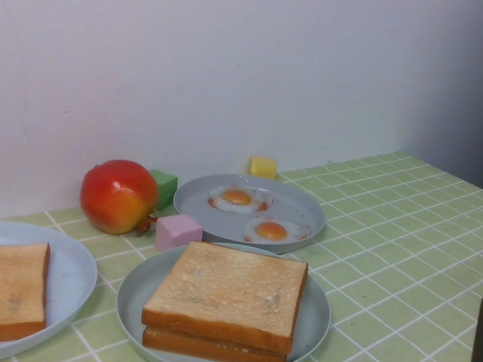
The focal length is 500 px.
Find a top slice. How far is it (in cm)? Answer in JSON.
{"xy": [226, 298], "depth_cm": 40.8}
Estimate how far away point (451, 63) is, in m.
1.00
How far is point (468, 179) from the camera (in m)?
1.31
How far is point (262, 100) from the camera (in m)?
0.71
